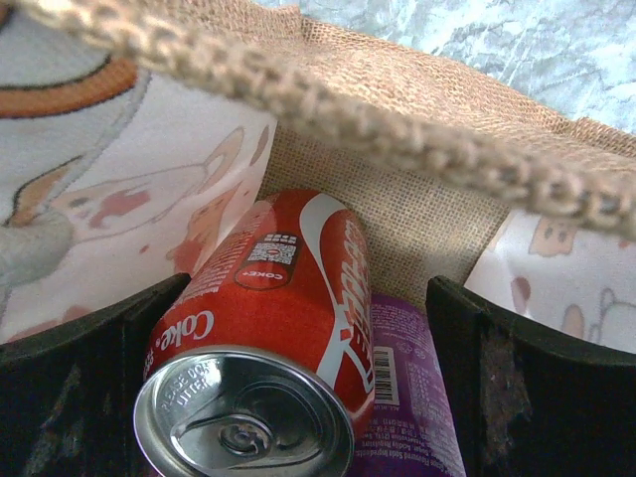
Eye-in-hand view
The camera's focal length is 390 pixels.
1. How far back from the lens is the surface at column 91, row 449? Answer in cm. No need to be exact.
around 9 cm
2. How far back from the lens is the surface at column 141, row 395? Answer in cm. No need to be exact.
around 9 cm
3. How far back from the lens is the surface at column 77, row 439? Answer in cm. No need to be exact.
around 8 cm
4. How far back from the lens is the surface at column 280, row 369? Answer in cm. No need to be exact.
around 9 cm
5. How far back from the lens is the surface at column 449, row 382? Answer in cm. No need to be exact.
around 12 cm
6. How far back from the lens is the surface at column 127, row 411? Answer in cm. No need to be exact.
around 10 cm
